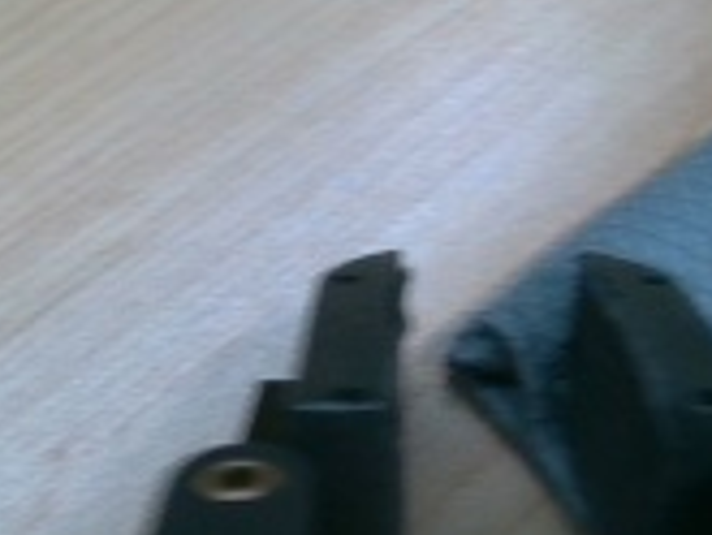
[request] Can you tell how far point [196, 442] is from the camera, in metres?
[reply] 0.111 metres
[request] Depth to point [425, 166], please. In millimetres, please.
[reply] 126 millimetres
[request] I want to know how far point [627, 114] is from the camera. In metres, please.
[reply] 0.130 metres
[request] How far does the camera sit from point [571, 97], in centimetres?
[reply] 13.1 centimetres
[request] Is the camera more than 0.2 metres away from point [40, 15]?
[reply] no
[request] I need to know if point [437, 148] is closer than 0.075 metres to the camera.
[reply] no
